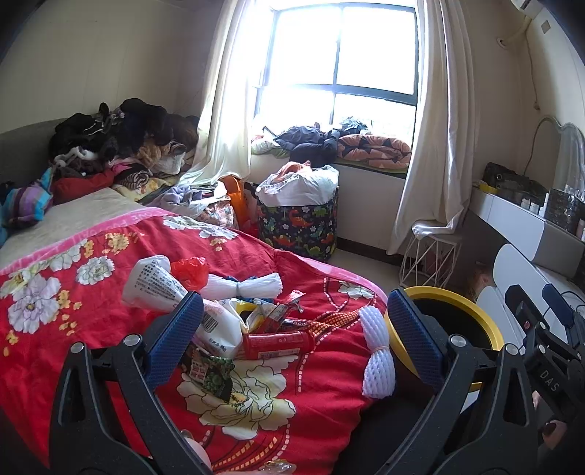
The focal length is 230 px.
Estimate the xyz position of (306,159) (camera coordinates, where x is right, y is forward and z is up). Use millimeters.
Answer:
(101, 1529, 515)

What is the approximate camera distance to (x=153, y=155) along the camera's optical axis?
136.2 cm

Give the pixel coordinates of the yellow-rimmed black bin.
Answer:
[486, 328]

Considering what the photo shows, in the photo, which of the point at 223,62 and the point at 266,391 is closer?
the point at 266,391

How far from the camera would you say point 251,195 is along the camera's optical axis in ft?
5.873

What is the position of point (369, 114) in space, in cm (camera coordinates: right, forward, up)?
(75.8, 191.3, 116.1)

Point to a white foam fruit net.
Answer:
(377, 357)

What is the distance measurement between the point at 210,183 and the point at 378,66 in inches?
77.87

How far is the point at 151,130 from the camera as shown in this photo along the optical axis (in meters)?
1.295

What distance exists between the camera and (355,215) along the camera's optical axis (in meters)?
1.584

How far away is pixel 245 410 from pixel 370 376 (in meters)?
0.167

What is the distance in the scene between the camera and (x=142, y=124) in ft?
4.122

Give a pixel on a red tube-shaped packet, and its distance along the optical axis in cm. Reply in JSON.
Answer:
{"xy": [279, 344], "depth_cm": 26.3}

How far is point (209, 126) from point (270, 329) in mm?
1753

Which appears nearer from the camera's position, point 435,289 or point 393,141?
point 435,289

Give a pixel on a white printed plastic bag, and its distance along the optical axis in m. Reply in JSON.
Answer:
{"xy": [164, 288], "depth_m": 0.221}

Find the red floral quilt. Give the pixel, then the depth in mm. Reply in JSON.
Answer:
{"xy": [110, 328], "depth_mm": 224}

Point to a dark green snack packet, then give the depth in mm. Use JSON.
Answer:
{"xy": [210, 376], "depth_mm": 198}

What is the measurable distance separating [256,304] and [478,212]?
1.264m

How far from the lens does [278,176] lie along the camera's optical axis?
1377 mm

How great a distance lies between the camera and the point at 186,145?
5.222 ft

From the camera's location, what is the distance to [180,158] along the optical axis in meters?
1.532

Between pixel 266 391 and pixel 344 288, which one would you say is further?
pixel 344 288
